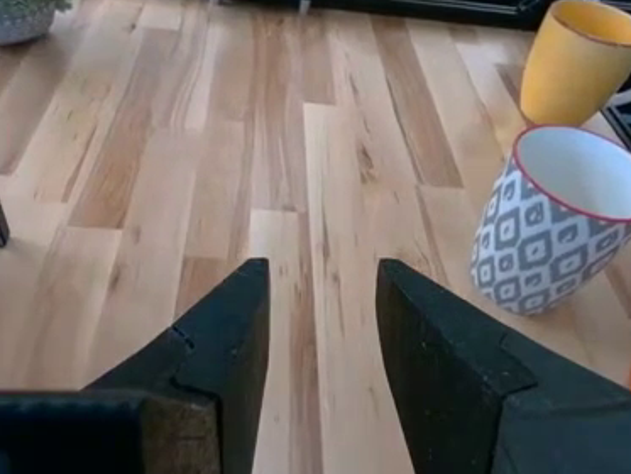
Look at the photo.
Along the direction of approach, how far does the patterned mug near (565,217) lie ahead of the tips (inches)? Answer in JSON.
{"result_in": 7.0}
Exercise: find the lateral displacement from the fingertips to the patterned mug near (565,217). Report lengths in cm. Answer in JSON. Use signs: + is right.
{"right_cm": 14.4}
